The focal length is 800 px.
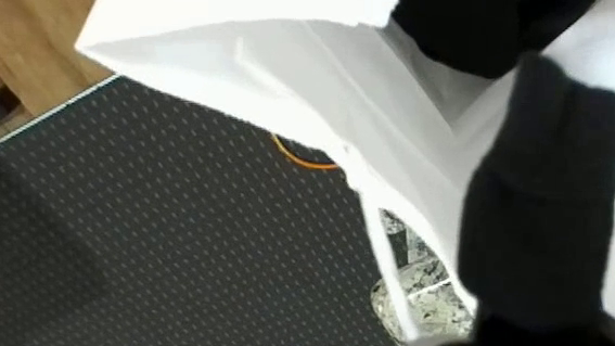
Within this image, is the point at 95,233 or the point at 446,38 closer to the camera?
the point at 446,38

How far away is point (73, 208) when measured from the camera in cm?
165.3

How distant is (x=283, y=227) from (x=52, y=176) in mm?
458

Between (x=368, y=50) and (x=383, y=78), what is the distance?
0.66 inches

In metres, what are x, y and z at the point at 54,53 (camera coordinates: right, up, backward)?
(-0.446, 0.209, -1.503)

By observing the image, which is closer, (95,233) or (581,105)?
(581,105)

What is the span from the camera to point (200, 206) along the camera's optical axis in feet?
5.335

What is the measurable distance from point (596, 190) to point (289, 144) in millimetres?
1426

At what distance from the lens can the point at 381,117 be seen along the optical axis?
1.279ft

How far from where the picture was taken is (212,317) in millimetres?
1762

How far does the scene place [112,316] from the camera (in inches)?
70.26

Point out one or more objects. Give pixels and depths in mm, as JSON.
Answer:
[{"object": "black sock-like cloth", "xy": [545, 197], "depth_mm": 129}]

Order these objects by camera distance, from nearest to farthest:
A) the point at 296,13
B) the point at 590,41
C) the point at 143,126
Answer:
1. the point at 296,13
2. the point at 590,41
3. the point at 143,126

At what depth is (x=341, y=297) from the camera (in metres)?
1.709

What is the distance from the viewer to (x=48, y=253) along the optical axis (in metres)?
1.714

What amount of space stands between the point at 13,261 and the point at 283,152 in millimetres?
639

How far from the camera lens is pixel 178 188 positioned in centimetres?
160.7

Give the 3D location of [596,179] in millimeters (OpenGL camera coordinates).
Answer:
(48, -1, -129)
